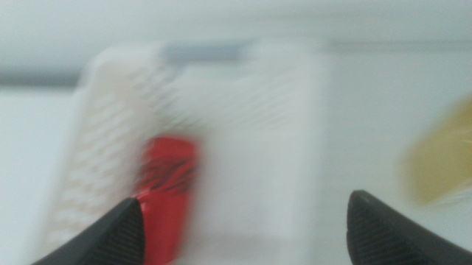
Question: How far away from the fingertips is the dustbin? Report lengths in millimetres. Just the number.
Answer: 251

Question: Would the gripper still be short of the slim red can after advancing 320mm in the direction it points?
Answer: no

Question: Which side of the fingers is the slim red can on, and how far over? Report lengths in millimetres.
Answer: left: 73

